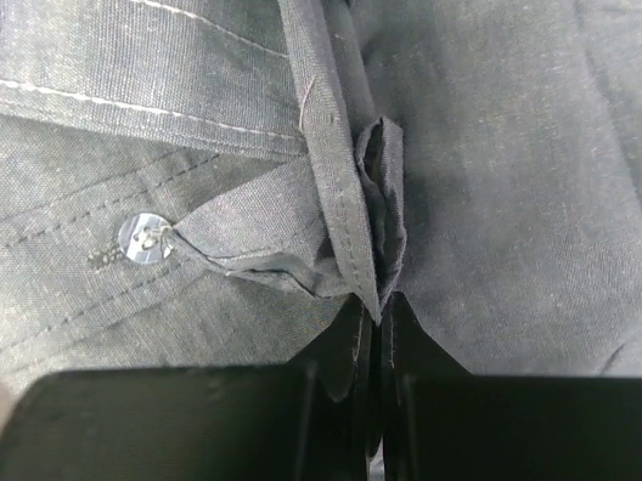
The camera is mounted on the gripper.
Prompt: Turning the camera which way, right or left, would succeed in moving the button at (141, 243) toward the centre of the frame?
Response: Left

Prompt: Should a planner that only sees the left half of the picture be able to grasp the grey cloth at (568, 152)?
Response: No

